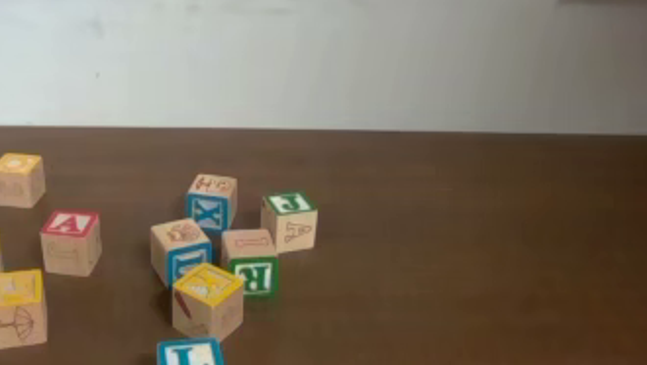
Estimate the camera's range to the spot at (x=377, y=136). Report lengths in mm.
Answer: 644 mm.
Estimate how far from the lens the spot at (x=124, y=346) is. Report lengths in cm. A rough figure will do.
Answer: 34 cm.
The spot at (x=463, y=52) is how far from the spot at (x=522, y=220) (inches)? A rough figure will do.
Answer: 8 in.
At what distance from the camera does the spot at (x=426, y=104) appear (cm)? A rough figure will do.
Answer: 66 cm.
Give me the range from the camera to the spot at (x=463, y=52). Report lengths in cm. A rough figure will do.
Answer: 64 cm.
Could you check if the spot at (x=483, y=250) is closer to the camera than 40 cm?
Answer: Nope.
